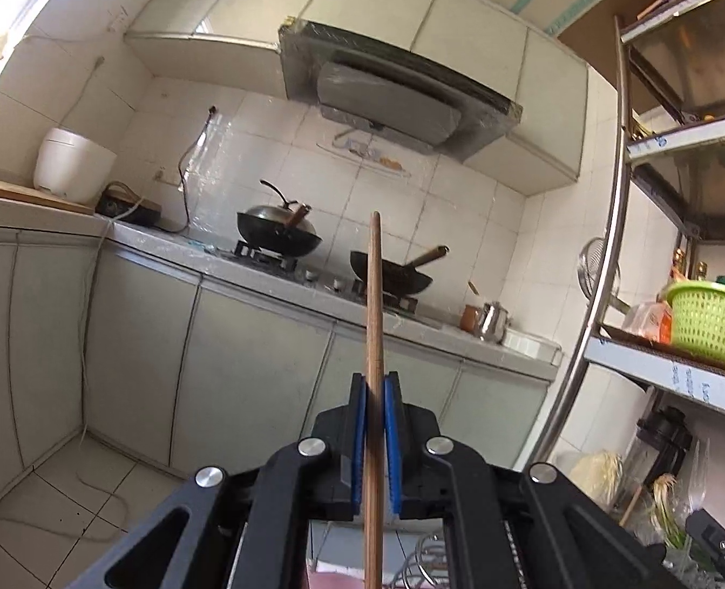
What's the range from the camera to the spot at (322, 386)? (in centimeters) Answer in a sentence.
In this image, the depth of the spot at (322, 386) is roughly 91.4 cm.
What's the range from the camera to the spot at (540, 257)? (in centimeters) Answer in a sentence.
In this image, the depth of the spot at (540, 257) is roughly 130.7 cm.
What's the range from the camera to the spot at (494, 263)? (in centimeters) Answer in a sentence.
In this image, the depth of the spot at (494, 263) is roughly 154.9 cm.
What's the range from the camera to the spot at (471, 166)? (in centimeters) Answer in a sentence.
In this image, the depth of the spot at (471, 166) is roughly 147.7 cm.
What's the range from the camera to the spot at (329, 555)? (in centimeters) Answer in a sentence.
In this image, the depth of the spot at (329, 555) is roughly 82.4 cm.
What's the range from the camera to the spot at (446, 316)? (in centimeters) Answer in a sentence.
In this image, the depth of the spot at (446, 316) is roughly 152.9 cm.
